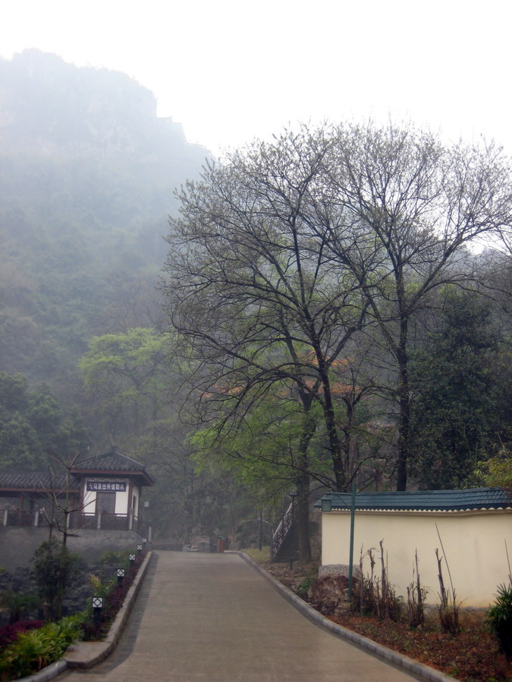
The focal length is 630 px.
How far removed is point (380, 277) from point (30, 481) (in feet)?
66.4

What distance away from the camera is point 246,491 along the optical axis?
34.2m

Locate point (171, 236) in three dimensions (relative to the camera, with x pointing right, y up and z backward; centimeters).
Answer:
(-222, 277, -1659)

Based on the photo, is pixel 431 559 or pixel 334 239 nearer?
pixel 431 559

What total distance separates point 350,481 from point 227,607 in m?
4.18

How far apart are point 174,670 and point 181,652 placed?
1.13 m

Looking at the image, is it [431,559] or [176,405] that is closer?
[431,559]

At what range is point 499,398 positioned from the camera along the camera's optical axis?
695 inches

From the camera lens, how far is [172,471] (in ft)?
134

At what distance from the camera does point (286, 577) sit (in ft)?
61.5

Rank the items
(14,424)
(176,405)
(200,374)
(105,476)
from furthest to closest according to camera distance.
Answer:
(176,405), (14,424), (105,476), (200,374)

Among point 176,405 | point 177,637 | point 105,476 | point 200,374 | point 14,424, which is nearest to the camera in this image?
point 177,637

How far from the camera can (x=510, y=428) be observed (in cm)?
1565

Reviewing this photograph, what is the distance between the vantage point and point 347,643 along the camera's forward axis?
33.4 feet

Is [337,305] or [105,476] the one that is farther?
[105,476]

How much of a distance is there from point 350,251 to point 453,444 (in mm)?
5715

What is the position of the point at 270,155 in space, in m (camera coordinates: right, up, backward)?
(0.37, 4.73, -16.08)

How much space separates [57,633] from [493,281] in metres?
13.0

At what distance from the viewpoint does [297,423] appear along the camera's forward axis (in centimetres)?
1889

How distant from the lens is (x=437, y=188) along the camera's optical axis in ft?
56.4

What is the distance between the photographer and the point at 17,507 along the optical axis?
31.5 m

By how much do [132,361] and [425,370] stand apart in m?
32.7

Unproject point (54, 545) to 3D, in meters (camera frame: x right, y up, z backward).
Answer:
(-4.94, -5.02, -15.42)
